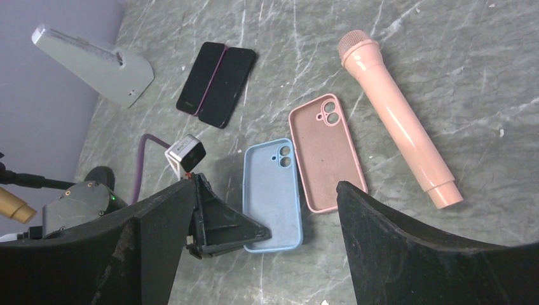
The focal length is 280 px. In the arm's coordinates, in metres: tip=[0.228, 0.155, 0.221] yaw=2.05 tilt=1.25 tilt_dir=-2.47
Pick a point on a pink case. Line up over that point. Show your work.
Pink case: pixel (326, 155)
Going straight down, the gripper lands at: (363, 218)
Error right in the picture ~ -0.038 m
Error up in the picture ~ 0.081 m
Picture right, in the arm's axes = (cos(yaw), sin(yaw)) = (cos(2.05), sin(2.05)) = (-0.461, 0.887)
Picture up, in the arm's axes = (-sin(yaw), cos(yaw)) = (-0.887, -0.461)
Move = error right * picture right + error up * picture up = -0.038 * (-0.461, 0.887) + 0.081 * (-0.887, -0.461) = (-0.054, -0.071) m
Goal = tip + move = (0.228, 0.155) + (-0.054, -0.071) = (0.174, 0.084) m
Distance to move = sqrt((-0.054)**2 + (-0.071)**2) = 0.089 m
Lined up before the move (within 0.02 m)? 0.089 >= 0.02, so no
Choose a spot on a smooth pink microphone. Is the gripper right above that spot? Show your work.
Smooth pink microphone: pixel (361, 60)
Going straight down, the gripper lands at: (363, 218)
Error right in the picture ~ 0.028 m
Error up in the picture ~ 0.178 m
Picture right, in the arm's axes = (cos(yaw), sin(yaw)) = (cos(2.05), sin(2.05)) = (-0.461, 0.887)
Picture up, in the arm's axes = (-sin(yaw), cos(yaw)) = (-0.887, -0.461)
Move = error right * picture right + error up * picture up = 0.028 * (-0.461, 0.887) + 0.178 * (-0.887, -0.461) = (-0.171, -0.057) m
Goal = tip + move = (0.228, 0.155) + (-0.171, -0.057) = (0.057, 0.098) m
Distance to move = sqrt((-0.171)**2 + (-0.057)**2) = 0.180 m
Lined up (within 0.02 m)? 0.180 >= 0.02, so no
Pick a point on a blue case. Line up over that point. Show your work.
Blue case: pixel (270, 177)
Going straight down, the gripper lands at: (363, 218)
Error right in the picture ~ -0.123 m
Error up in the picture ~ 0.062 m
Picture right, in the arm's axes = (cos(yaw), sin(yaw)) = (cos(2.05), sin(2.05)) = (-0.461, 0.887)
Picture up, in the arm's axes = (-sin(yaw), cos(yaw)) = (-0.887, -0.461)
Move = error right * picture right + error up * picture up = -0.123 * (-0.461, 0.887) + 0.062 * (-0.887, -0.461) = (0.002, -0.138) m
Goal = tip + move = (0.228, 0.155) + (0.002, -0.138) = (0.230, 0.017) m
Distance to move = sqrt(0.002**2 + (-0.138)**2) = 0.138 m
Lined up before the move (within 0.02 m)? 0.138 >= 0.02, so no
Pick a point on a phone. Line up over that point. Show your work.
Phone: pixel (193, 93)
Going straight down, the gripper lands at: (363, 218)
Error right in the picture ~ -0.290 m
Error up in the picture ~ 0.243 m
Picture right, in the arm's axes = (cos(yaw), sin(yaw)) = (cos(2.05), sin(2.05)) = (-0.461, 0.887)
Picture up, in the arm's axes = (-sin(yaw), cos(yaw)) = (-0.887, -0.461)
Move = error right * picture right + error up * picture up = -0.290 * (-0.461, 0.887) + 0.243 * (-0.887, -0.461) = (-0.082, -0.369) m
Goal = tip + move = (0.228, 0.155) + (-0.082, -0.369) = (0.146, -0.214) m
Distance to move = sqrt((-0.082)**2 + (-0.369)**2) = 0.378 m
Lined up before the move (within 0.02 m)? 0.378 >= 0.02, so no
